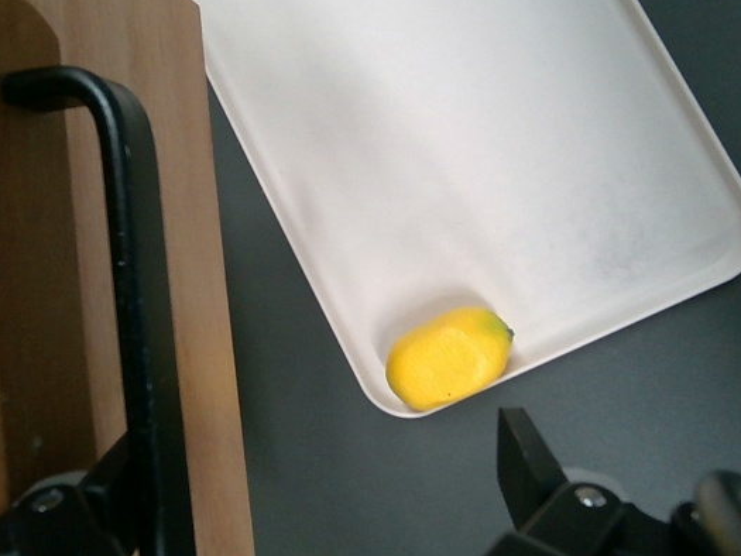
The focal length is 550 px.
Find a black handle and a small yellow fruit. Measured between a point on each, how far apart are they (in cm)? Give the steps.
Black handle: at (44, 89), depth ≈ 12.7 cm
Small yellow fruit: at (452, 356), depth ≈ 32.8 cm
Gap in the image plane ≈ 16.8 cm
Depth gap = 32.8 - 12.7 = 20.1 cm
Distance = sqrt(gap in the image plane^2 + depth gap^2) = sqrt(16.8^2 + 20.1^2) = 26.2 cm
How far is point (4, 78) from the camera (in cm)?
13.0
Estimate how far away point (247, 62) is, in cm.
39.8
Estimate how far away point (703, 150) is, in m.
0.332
